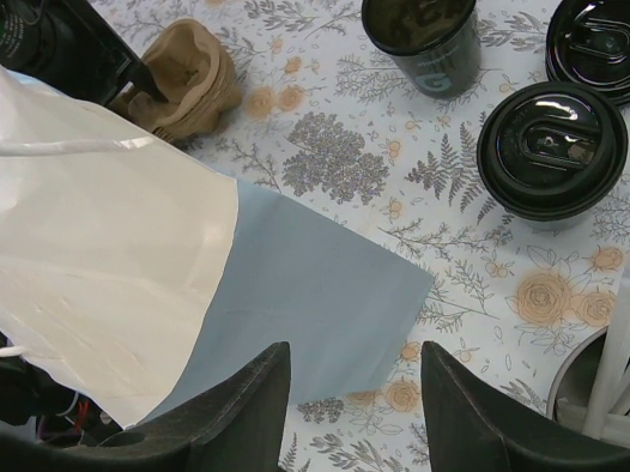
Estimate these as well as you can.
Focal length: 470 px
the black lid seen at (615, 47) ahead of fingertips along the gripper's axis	28 centimetres.
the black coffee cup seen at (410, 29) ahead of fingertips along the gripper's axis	37 centimetres.
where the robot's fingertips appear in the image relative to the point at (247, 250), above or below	Below.
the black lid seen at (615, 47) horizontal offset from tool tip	Right: 19 centimetres.
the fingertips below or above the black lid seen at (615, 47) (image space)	Below.
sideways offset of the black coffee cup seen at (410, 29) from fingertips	Right: 5 centimetres.
